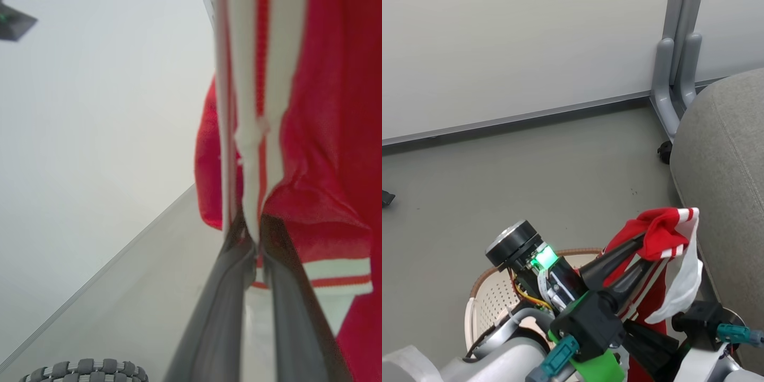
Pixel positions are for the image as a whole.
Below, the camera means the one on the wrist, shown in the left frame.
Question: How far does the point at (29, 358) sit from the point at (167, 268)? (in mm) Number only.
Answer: 369

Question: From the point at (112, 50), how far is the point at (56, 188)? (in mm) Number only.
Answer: 331

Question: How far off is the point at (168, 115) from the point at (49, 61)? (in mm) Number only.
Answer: 280

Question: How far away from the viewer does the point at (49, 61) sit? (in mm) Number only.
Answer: 573

